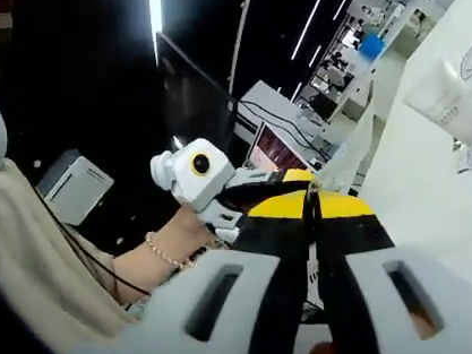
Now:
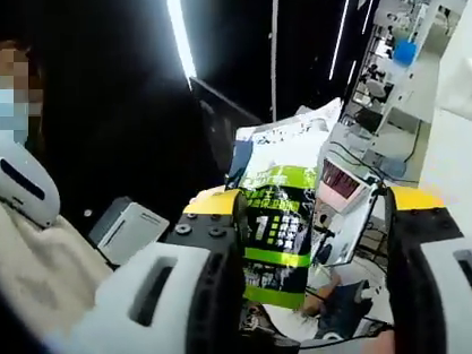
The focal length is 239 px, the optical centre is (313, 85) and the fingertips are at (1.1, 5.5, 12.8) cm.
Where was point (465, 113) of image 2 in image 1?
[431, 115]
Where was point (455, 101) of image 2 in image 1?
[424, 100]
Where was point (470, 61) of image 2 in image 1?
[446, 65]
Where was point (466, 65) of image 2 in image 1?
[443, 67]
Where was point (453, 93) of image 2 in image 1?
[424, 92]
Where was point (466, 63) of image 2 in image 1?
[443, 66]
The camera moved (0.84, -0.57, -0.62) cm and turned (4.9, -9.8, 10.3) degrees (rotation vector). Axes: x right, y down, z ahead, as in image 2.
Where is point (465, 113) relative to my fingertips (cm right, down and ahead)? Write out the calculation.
Same point in image 1: (431, 115)
Lens distortion: too large to triangulate
Estimated depth ≈ 18.8 cm
Right of the camera ≈ 14.2 cm
Down from the camera ≈ 2.6 cm
From the fingertips = (right, down, depth) - fingertips = (14.2, 2.6, 18.8) - (1.1, 5.5, 12.8) = (13.1, -2.9, 6.0) cm
Would the fingertips close on that exact spot? no
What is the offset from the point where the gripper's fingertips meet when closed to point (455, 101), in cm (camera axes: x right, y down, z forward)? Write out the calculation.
Same point in image 1: (424, 100)
Lens distortion: too large to triangulate
Estimated depth ≈ 19.1 cm
Right of the camera ≈ 13.1 cm
Down from the camera ≈ 1.4 cm
From the fingertips = (right, down, depth) - fingertips = (13.1, 1.4, 19.1) - (1.1, 5.5, 12.8) = (12.0, -4.1, 6.3) cm
Would the fingertips close on that exact spot? no
